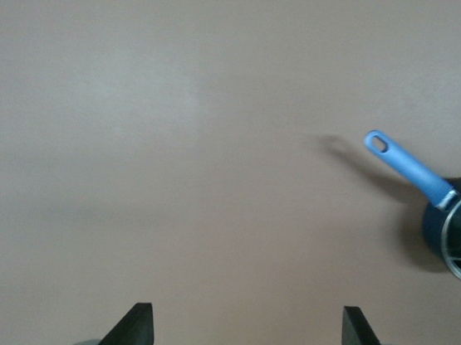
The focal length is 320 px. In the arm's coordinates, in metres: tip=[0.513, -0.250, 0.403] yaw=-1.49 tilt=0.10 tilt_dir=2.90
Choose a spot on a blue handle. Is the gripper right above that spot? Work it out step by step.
Blue handle: at (433, 186)
Going straight down, the gripper lands at: (269, 195)
Offset right in the image ≈ 0.239 m
Offset up in the image ≈ 0.025 m
Image right, in the arm's axes = (cos(yaw), sin(yaw)) = (cos(-1.49), sin(-1.49)) = (0.081, -0.997)
Image up, in the arm's axes = (-sin(yaw), cos(yaw)) = (0.997, 0.081)
Move = offset right × image right + offset up × image up = 0.239 × (0.081, -0.997) + 0.025 × (0.997, 0.081) = (0.044, -0.236) m
New position = tip + move = (0.513, -0.250) + (0.044, -0.236) = (0.557, -0.486) m
Length of the move = √(0.044² + (-0.236)²) = 0.240 m
Lined up (within 0.02 m)? 0.240 ≥ 0.02, so no
